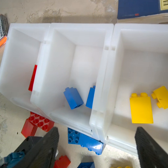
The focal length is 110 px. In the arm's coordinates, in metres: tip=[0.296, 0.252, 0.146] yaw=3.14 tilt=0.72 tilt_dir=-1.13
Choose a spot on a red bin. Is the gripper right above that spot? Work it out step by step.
Red bin: at (20, 26)
Spot straight below the gripper: (118, 112)
Error right in the image ≈ -0.189 m
Error up in the image ≈ 0.169 m
Image right, in the arm's axes = (cos(yaw), sin(yaw)) = (cos(3.14), sin(3.14)) = (-1.000, 0.002)
Image up, in the arm's axes = (-sin(yaw), cos(yaw)) = (-0.002, -1.000)
Move = error right * image right + error up * image up = -0.189 * (-1.000, 0.002) + 0.169 * (-0.002, -1.000) = (0.189, -0.169) m
Goal = tip + move = (0.296, 0.252) + (0.189, -0.169) = (0.485, 0.083) m
Distance to move = sqrt(0.189^2 + (-0.169)^2) = 0.254 m
Lined up (within 0.02 m)? 0.254 >= 0.02, so no
